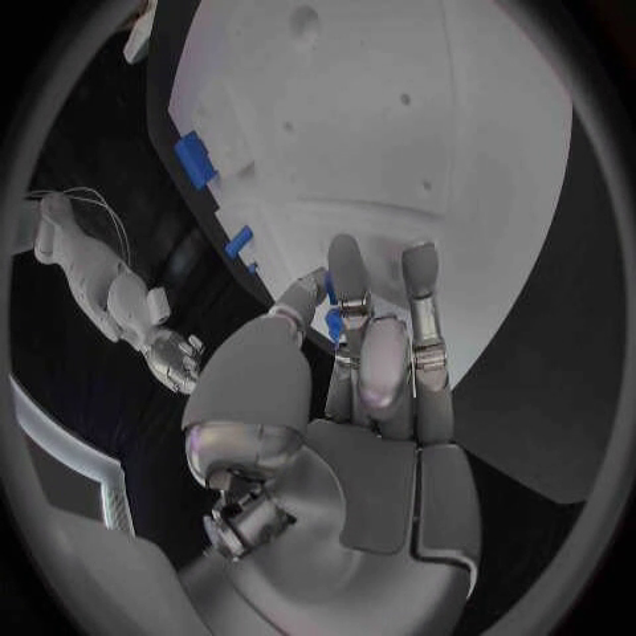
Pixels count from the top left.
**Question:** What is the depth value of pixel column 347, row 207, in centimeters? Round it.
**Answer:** 11 centimeters

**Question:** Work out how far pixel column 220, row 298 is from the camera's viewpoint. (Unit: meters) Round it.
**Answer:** 1.09 meters

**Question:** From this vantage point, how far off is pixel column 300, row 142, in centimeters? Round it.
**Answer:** 9 centimeters

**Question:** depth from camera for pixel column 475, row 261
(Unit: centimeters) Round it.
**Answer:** 8 centimeters

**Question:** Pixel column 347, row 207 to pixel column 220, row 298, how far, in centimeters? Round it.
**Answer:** 120 centimeters

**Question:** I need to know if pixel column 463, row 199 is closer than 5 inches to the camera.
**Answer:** yes

